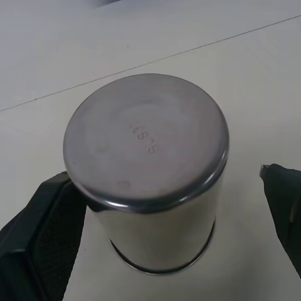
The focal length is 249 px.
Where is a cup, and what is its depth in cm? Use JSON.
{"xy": [147, 170], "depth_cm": 6.4}
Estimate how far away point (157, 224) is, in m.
0.068
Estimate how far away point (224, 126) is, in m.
0.072
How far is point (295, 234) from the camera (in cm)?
7.3
